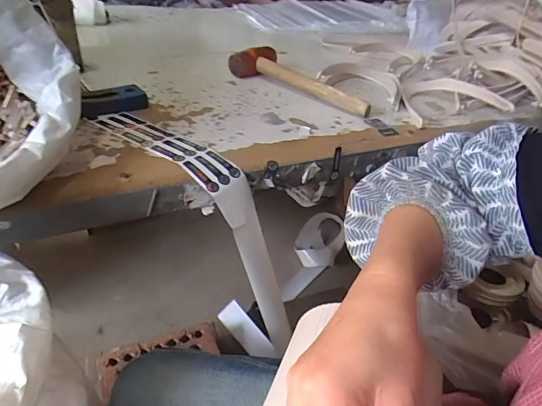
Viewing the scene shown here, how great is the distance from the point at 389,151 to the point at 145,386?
46.2cm

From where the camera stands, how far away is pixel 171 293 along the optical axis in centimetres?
125.1

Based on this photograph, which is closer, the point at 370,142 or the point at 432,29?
the point at 370,142

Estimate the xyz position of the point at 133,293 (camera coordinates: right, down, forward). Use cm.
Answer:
(-42.0, 27.7, 119.4)

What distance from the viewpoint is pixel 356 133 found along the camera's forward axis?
1.993 feet

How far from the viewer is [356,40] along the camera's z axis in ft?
3.76

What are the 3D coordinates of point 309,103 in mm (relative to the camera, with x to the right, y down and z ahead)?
(67, -176, 691)

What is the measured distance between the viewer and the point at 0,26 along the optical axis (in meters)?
0.43

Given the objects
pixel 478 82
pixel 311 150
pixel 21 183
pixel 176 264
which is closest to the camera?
pixel 21 183

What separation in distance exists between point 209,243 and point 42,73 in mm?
870

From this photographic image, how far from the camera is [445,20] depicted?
1.11m

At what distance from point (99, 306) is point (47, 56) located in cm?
87.8

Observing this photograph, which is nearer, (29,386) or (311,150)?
(29,386)

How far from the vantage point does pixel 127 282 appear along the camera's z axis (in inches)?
46.71

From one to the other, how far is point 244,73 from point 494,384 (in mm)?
656

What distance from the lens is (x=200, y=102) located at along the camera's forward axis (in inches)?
25.99

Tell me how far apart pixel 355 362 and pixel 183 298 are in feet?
3.79

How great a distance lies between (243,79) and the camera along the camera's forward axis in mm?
763

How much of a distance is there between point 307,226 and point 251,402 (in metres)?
1.10

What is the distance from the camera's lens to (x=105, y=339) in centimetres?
104.5

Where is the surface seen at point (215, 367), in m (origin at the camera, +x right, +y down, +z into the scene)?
(-0.059, 0.174, 0.416)

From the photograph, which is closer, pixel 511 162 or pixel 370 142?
pixel 511 162

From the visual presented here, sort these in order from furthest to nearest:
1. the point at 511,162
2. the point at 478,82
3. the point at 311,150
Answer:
the point at 478,82, the point at 311,150, the point at 511,162
